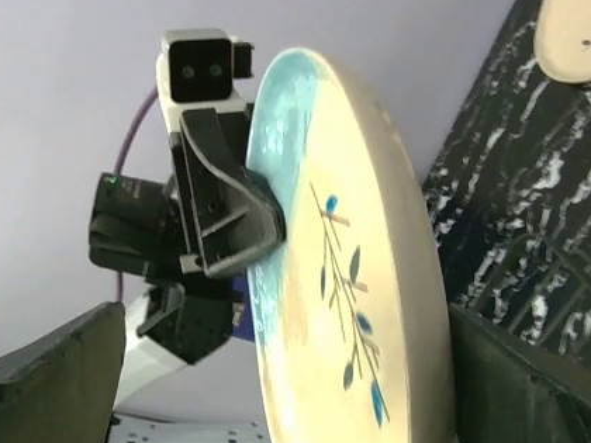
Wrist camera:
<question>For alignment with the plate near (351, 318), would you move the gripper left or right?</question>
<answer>right</answer>
